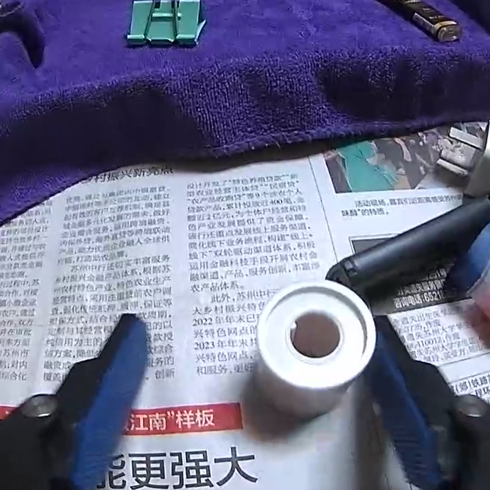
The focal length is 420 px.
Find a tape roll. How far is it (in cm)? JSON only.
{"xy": [316, 331], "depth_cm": 10.1}
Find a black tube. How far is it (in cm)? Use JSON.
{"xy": [389, 263], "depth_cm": 12.2}
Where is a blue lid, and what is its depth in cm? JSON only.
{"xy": [473, 263], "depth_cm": 12.1}
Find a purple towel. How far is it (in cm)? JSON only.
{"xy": [297, 58], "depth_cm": 15.4}
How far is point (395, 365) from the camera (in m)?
0.090
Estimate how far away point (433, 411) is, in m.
0.073
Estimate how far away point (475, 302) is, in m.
0.129
